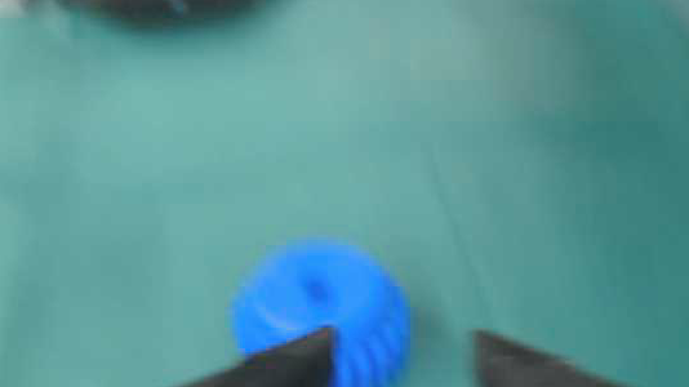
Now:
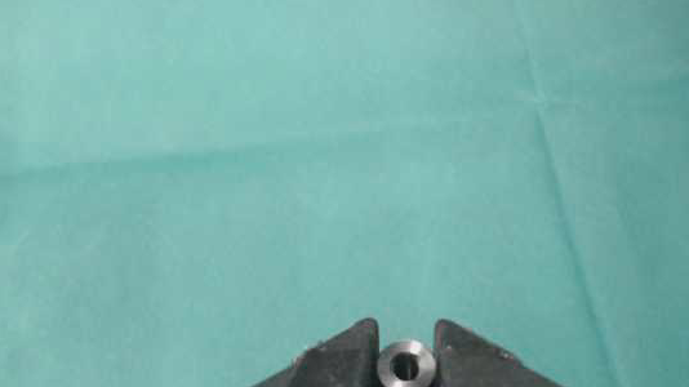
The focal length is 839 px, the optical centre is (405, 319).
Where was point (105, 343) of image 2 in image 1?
[145, 272]
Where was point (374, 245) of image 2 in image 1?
[323, 216]
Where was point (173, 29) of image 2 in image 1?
[188, 109]
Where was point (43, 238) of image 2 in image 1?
[102, 220]
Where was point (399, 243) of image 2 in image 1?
[339, 214]
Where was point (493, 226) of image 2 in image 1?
[401, 204]
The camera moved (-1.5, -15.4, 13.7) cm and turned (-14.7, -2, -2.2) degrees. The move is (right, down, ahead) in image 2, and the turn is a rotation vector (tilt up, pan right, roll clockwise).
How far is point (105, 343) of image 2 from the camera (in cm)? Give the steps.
Same point in image 1: (145, 272)
Lens distortion: small
Without the rotation = (145, 272) rotated by (14.7, 2, 2.2) degrees = (171, 40)
Disparity in y = 40 − 343 = -303 px
Pixels from centre = 40 − 319 = -279 px
Depth = (focal length × move down − pixels from centre × move ahead) / disparity = (839 × (-15.4) − (-279) × 13.7) / (-303) = (-12920.6 − (-3822.3)) / (-303) = -9098.3 / (-303) = 30.0 cm
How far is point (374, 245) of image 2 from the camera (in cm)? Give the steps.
Same point in image 1: (323, 216)
Lens distortion: small
Without the rotation = (323, 216) rotated by (14.7, 2, 2.2) degrees = (357, -17)
Disparity in y = -17 − 245 = -262 px
Pixels from centre = -17 − 319 = -336 px
Depth = (focal length × move down − pixels from centre × move ahead) / disparity = (839 × (-15.4) − (-336) × 13.7) / (-262) = (-12920.6 − (-4603.2)) / (-262) = -8317.4 / (-262) = 31.7 cm
